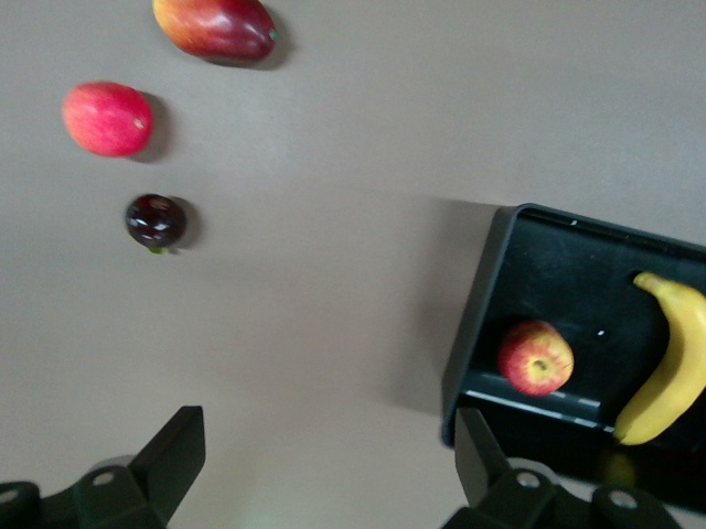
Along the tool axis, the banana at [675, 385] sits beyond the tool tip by 26.1 centimeters.
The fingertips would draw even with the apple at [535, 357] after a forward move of 24.8 centimeters.
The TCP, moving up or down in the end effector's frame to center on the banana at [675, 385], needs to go 7.9 centimeters down.
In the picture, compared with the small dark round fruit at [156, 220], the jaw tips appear lower.
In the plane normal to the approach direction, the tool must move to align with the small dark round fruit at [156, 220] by 19.8 centimeters left and 8.8 centimeters up.
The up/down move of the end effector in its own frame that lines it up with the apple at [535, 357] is 4.6 centimeters down.
